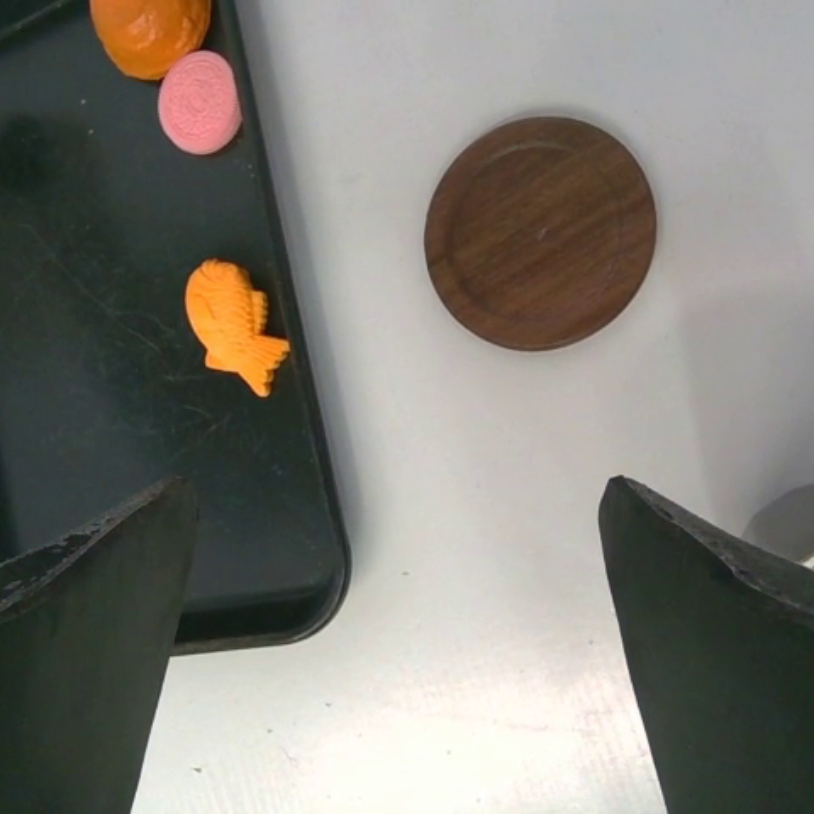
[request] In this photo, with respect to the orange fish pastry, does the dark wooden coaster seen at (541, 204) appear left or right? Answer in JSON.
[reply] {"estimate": "right"}
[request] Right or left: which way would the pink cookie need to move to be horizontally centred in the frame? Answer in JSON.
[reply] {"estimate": "right"}
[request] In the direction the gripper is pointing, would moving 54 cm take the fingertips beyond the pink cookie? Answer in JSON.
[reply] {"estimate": true}
